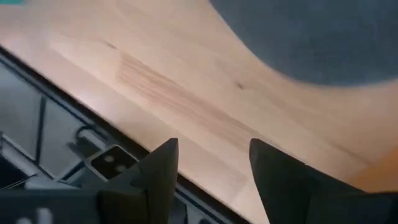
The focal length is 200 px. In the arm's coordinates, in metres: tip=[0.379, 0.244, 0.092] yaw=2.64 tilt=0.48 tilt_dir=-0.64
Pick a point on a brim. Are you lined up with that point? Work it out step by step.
Brim: at (311, 37)
Spot straight below the gripper: (253, 106)
Gap right in the picture: about 0.038 m
Gap up in the picture: about 0.057 m
Picture right, in the arm's axes = (cos(yaw), sin(yaw)) = (cos(2.64), sin(2.64)) = (-0.877, 0.481)
Picture up, in the arm's axes = (-sin(yaw), cos(yaw)) = (-0.481, -0.877)
Move = gap right * picture right + gap up * picture up = 0.038 * (-0.877, 0.481) + 0.057 * (-0.481, -0.877) = (-0.061, -0.032) m
Target = tip + move = (0.379, 0.244) + (-0.061, -0.032) = (0.318, 0.212) m
Distance to move = sqrt((-0.061)^2 + (-0.032)^2) = 0.069 m
Lined up (within 0.02 m)? 0.069 >= 0.02, so no
